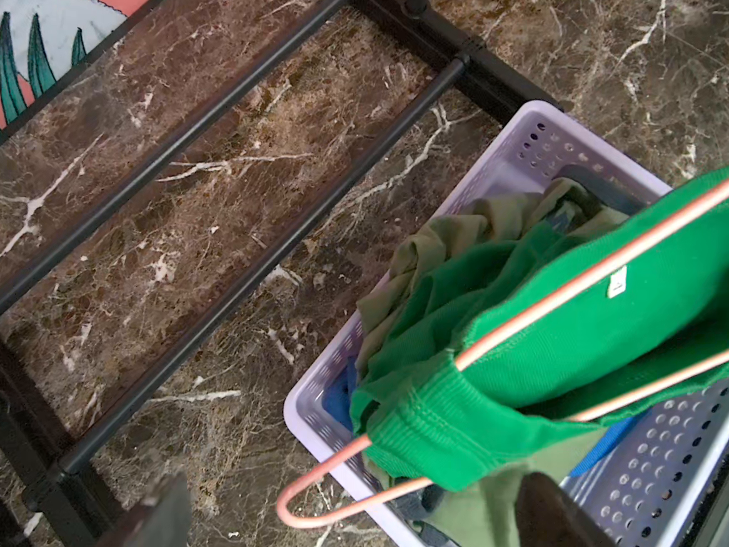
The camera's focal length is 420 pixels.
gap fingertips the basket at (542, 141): 38.4 cm
